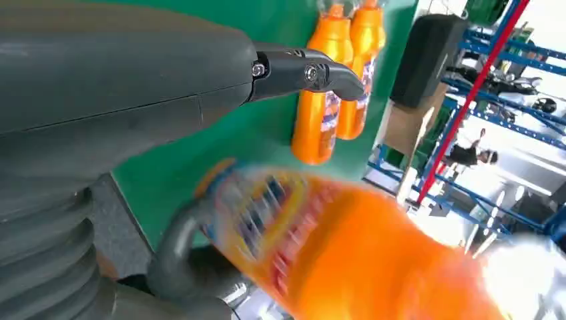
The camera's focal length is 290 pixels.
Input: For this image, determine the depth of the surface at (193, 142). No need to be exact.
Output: It's about 14 inches away.
